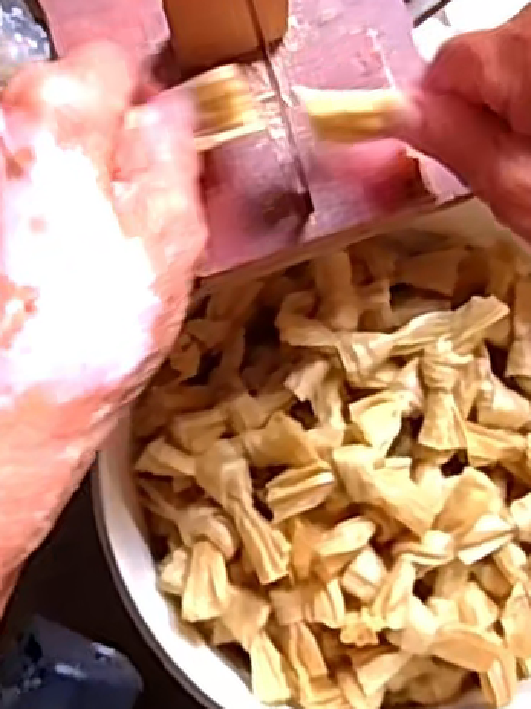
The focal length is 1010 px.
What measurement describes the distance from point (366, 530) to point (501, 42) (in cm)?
28.0

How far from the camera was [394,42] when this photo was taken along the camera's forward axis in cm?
34.0

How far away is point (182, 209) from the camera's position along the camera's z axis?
0.248 m

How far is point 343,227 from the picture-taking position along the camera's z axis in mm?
318

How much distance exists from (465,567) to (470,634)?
0.110 ft

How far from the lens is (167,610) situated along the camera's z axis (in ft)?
1.549

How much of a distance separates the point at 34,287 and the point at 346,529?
28.2 cm

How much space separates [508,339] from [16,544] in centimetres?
35.1

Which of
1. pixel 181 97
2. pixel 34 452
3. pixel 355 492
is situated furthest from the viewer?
pixel 355 492

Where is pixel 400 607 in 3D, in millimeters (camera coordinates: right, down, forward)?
(62, 114, 477)

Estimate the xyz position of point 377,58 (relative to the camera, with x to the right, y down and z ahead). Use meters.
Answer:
(0.037, -0.098, 0.327)

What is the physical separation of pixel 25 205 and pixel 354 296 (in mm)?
305

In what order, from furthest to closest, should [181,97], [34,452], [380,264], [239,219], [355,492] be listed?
1. [380,264]
2. [355,492]
3. [239,219]
4. [181,97]
5. [34,452]

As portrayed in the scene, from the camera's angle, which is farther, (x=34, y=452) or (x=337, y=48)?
(x=337, y=48)

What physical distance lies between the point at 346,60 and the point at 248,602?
263mm

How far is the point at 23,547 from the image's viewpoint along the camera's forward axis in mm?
220

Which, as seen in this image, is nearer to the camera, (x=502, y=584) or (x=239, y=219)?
(x=239, y=219)

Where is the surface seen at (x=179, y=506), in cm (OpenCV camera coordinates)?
(-4.0, 7.1, 49.0)

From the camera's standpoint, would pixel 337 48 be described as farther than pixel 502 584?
No

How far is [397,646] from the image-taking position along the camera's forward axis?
0.482 meters

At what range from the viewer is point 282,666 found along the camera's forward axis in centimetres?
47.8

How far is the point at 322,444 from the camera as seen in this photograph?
483 millimetres

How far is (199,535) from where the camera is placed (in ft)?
1.570
